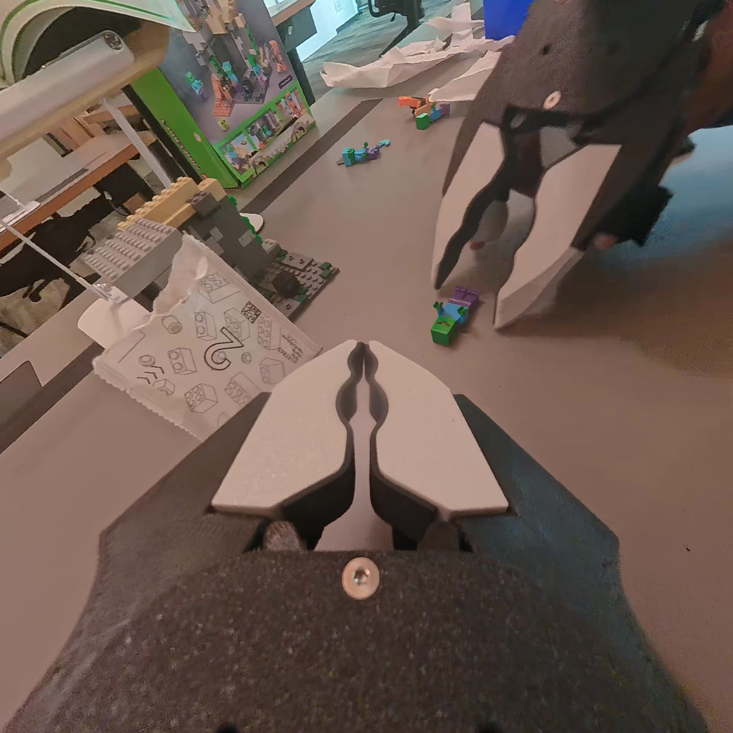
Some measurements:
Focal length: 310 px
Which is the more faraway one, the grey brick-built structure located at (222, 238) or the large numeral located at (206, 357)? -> the grey brick-built structure
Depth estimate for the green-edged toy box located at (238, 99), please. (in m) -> 0.420 m
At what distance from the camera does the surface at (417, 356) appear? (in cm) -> 19.9 cm
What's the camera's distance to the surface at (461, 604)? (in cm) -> 4.6 cm
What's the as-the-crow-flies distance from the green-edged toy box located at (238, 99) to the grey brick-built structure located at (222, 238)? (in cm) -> 29.9 cm
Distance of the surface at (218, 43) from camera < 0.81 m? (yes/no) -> yes
